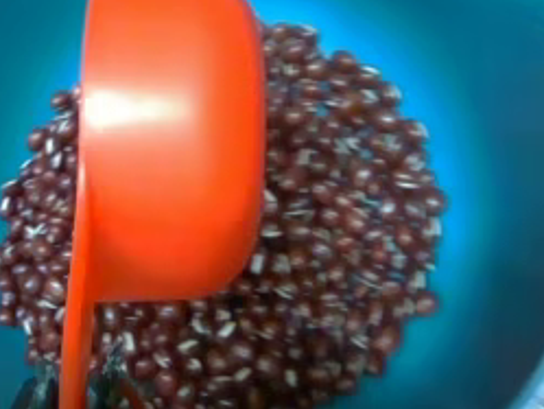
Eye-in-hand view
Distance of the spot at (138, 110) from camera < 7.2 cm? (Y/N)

N

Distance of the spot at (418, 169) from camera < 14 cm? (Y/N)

N

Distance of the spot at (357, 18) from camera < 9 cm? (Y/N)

N

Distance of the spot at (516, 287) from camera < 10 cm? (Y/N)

N

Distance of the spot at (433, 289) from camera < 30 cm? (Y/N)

Y

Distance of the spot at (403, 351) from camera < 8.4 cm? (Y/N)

N

